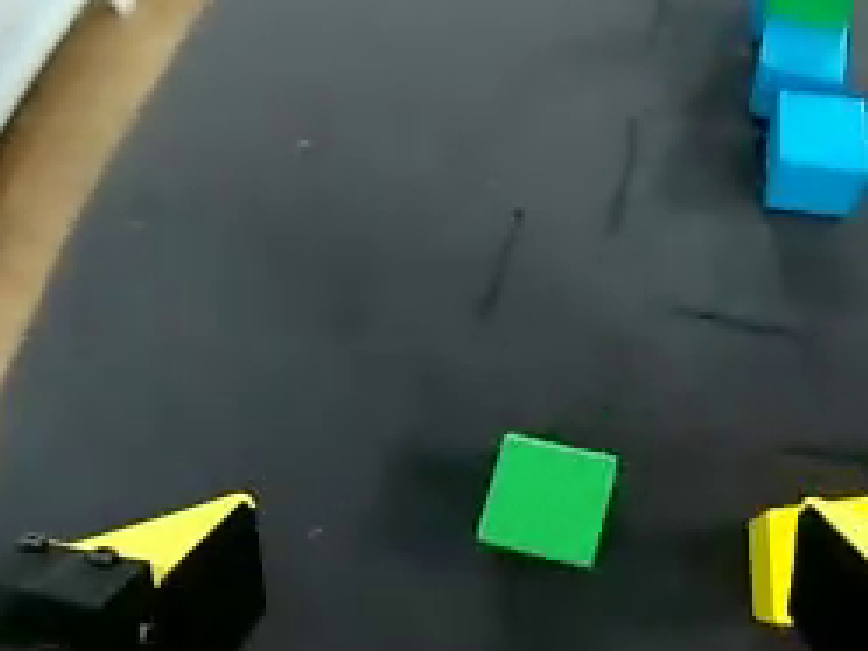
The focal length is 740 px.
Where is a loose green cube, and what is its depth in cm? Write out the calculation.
Position in the image: (547, 498)
Edge pixels: (489, 487), (608, 514)
Size in pixels = √((608 − 489)² + (514 − 487)²) = 122 px
True size ≈ 3.1 cm
Depth = focal length × true size ÷ size in pixels = 740 × 3.1 ÷ 122 = 18.8 cm
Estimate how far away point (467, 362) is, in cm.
22.7
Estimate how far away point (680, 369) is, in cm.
21.9
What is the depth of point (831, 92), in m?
0.236
